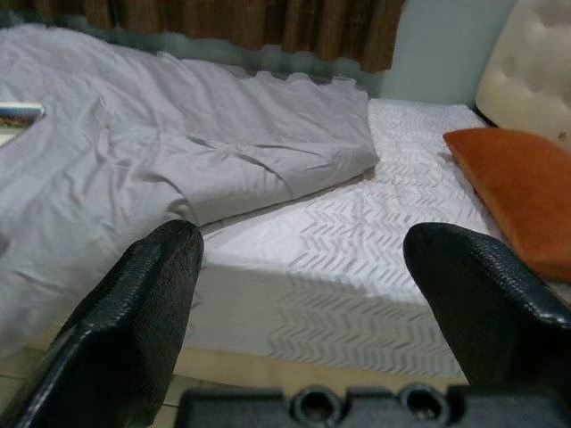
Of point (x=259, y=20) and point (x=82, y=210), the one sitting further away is point (x=259, y=20).
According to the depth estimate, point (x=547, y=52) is 0.920 meters from the camera.
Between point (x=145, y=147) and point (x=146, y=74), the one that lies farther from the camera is point (x=146, y=74).
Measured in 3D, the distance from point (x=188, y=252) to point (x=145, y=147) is 0.588 meters.
